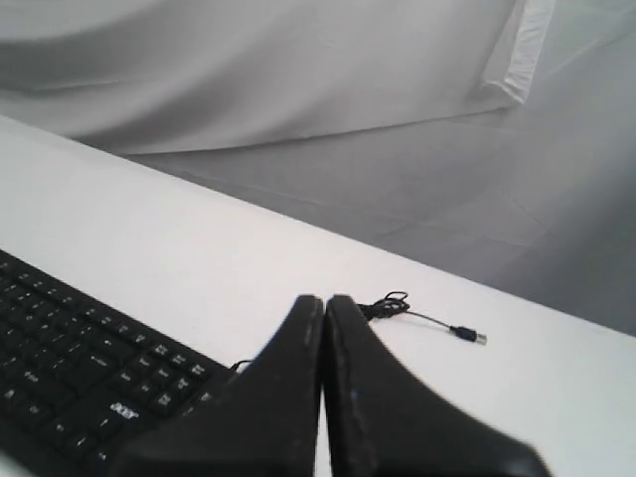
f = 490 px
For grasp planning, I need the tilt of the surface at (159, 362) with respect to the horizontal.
about 2 degrees
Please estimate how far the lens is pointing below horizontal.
about 26 degrees
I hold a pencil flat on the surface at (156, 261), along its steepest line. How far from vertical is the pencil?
about 90 degrees
